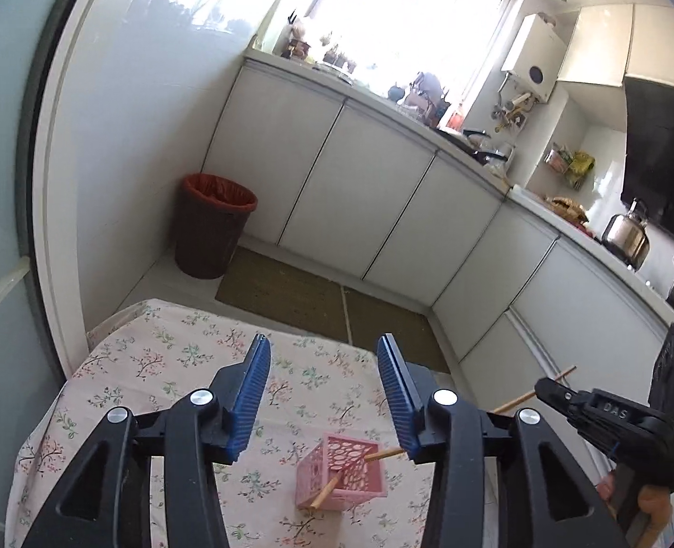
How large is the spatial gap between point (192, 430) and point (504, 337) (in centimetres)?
110.4

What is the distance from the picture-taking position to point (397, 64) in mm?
1364

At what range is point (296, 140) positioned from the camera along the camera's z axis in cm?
98.3

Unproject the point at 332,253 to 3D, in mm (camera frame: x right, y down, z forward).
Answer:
(-17, -86, 1250)

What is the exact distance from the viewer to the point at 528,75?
1144 mm

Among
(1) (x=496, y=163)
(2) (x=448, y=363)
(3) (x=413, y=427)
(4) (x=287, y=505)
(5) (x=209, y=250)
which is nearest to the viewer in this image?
(3) (x=413, y=427)

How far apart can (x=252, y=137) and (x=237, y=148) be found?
7.3 cm

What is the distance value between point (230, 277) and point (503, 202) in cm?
119.8

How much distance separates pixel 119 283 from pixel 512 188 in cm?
173.2

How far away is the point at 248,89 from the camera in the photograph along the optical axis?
34.01 inches

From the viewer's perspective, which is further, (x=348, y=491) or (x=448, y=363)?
(x=448, y=363)

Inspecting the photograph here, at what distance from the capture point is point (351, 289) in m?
1.371

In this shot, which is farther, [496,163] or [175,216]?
[496,163]

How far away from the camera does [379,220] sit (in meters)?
1.174

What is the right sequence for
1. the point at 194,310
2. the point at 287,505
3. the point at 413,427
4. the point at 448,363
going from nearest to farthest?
the point at 413,427
the point at 287,505
the point at 194,310
the point at 448,363

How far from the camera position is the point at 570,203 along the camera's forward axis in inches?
41.94

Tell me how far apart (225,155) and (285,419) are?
95.5 cm

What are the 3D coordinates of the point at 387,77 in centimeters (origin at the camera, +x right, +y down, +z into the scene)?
(29.8, -111.5, 138.1)

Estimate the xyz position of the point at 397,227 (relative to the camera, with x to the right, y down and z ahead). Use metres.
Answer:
(0.255, -0.192, 1.197)

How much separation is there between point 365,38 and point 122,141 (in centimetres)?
151.9

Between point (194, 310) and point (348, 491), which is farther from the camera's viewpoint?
point (194, 310)

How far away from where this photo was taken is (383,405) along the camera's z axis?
505mm

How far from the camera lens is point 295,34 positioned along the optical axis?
3.746ft
